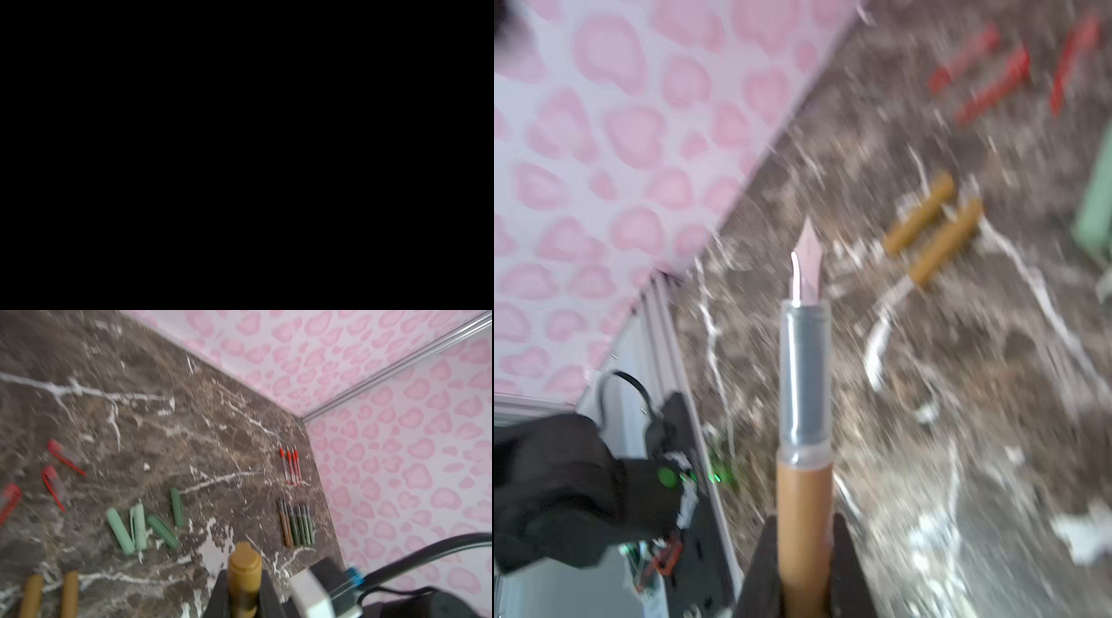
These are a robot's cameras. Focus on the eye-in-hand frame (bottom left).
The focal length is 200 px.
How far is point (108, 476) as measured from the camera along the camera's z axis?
0.27 metres

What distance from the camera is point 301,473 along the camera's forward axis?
74.6 cm

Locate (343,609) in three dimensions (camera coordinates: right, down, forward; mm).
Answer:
(78, 109, 161)

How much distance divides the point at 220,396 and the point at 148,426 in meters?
0.23

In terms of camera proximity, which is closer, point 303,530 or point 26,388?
point 26,388

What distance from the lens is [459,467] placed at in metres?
0.65

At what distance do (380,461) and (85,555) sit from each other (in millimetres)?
914

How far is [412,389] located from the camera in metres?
0.74

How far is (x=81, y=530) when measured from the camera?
0.768 feet

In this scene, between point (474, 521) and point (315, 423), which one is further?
point (315, 423)

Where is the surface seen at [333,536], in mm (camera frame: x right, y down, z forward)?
(340, 263, 786)

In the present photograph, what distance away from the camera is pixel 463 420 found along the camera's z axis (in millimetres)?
654

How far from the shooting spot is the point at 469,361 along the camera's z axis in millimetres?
652

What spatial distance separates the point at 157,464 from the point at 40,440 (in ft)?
0.46

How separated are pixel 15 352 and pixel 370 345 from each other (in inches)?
33.06

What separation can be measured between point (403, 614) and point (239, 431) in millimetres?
438

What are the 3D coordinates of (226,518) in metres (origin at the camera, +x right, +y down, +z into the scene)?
(-0.039, 0.103, 0.407)

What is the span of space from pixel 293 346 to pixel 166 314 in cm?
35.1

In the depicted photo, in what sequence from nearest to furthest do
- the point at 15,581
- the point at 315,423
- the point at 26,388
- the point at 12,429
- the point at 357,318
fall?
the point at 15,581 < the point at 12,429 < the point at 26,388 < the point at 357,318 < the point at 315,423

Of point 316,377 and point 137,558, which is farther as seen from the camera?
point 316,377

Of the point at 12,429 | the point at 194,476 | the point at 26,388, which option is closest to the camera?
the point at 12,429

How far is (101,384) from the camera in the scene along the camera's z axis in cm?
30.5

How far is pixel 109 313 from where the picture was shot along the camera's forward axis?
1.168ft
